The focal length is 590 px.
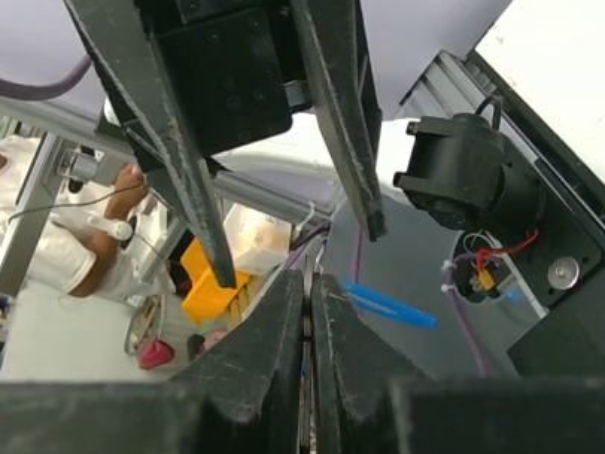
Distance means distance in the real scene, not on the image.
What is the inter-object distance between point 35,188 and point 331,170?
534mm

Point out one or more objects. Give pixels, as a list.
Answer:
- tag [389, 302]

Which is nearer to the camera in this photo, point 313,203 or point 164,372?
point 313,203

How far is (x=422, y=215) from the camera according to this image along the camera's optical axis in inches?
27.13

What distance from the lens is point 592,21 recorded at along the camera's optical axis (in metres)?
0.560

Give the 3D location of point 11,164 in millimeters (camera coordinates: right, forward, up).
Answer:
(-702, 1422, 151)

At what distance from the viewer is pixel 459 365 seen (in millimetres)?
570

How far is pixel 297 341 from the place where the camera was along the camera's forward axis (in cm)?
10.6

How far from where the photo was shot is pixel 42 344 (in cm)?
252.1

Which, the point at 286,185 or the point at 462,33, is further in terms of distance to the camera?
the point at 286,185

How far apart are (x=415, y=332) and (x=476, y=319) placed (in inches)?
3.26

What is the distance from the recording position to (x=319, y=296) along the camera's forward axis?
120 mm

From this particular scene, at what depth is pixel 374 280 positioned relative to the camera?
724 millimetres

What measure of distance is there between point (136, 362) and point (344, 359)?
9.074 feet

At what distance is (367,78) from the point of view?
0.213 m

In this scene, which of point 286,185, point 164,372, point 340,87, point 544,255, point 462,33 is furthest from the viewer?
point 164,372

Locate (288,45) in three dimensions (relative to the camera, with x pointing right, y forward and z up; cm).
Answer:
(-0.5, 21.1, 6.6)

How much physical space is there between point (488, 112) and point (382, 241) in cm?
20.5
